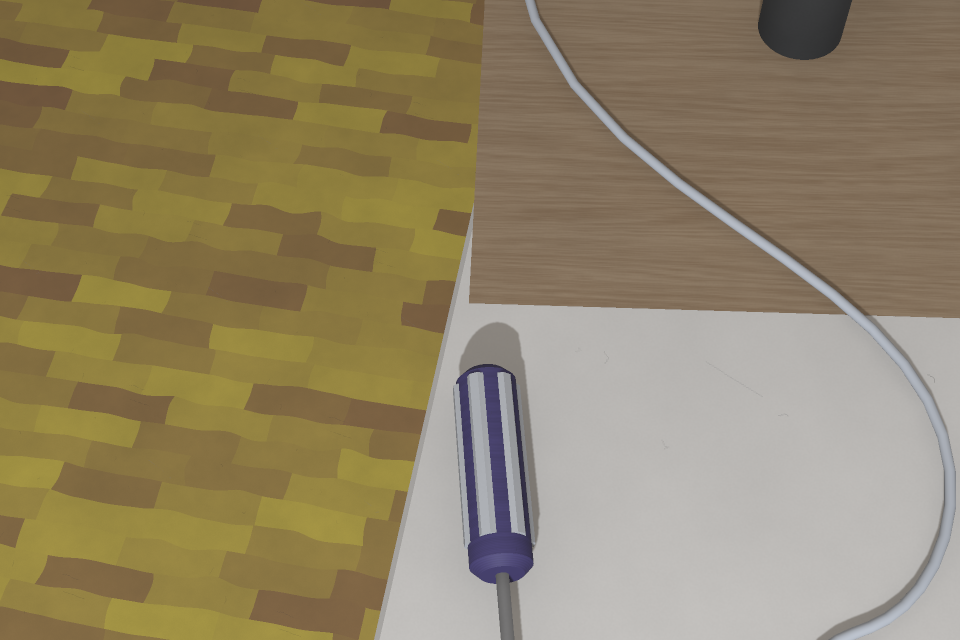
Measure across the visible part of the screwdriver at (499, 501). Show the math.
True size ≈ 2.2 cm
Edge pixels: (461, 504), (530, 499)
Apparent size = √((530 − 461)² + (504 − 499)²) = 69 px
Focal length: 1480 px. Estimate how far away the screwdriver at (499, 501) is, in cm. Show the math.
Distance from the camera = focal length × true size ÷ apparent size = 1480 × 2.2 ÷ 69 = 47.2 cm
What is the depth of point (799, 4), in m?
0.563
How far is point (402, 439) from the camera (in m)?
1.317
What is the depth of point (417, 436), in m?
1.318
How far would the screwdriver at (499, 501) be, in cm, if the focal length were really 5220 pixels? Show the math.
Distance from the camera = focal length × true size ÷ apparent size = 5220 × 2.2 ÷ 69 = 166.4 cm
